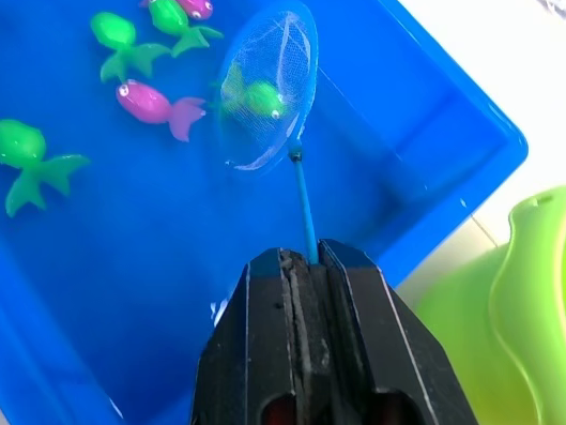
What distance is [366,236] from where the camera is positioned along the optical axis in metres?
0.214

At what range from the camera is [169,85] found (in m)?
0.212

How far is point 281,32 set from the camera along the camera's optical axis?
0.178 meters

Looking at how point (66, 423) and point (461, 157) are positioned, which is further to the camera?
point (461, 157)

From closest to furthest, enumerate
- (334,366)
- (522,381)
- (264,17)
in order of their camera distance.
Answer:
(334,366), (522,381), (264,17)

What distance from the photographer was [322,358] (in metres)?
0.061

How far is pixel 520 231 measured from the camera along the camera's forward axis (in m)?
0.137

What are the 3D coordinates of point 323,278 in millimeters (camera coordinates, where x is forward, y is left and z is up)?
(77, -7, -12)

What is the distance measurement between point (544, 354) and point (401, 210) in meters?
0.112

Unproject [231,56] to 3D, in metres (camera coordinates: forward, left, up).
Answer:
(0.200, 0.024, 0.074)

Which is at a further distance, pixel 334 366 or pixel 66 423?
pixel 66 423

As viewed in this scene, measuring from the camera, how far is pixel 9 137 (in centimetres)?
16.6

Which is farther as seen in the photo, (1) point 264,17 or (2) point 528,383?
(1) point 264,17

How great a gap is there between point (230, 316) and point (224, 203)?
13.7 centimetres

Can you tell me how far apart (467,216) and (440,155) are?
55 millimetres

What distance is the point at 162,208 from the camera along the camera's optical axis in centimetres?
18.9

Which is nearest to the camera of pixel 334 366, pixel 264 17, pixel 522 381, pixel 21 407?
pixel 334 366

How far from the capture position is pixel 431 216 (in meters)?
0.165

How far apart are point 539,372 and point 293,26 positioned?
0.151m

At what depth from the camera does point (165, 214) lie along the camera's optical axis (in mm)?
188

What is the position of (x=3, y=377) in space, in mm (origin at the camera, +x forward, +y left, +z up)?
(94, 65, -38)

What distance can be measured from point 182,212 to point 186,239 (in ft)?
0.043

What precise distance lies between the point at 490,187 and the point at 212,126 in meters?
0.132
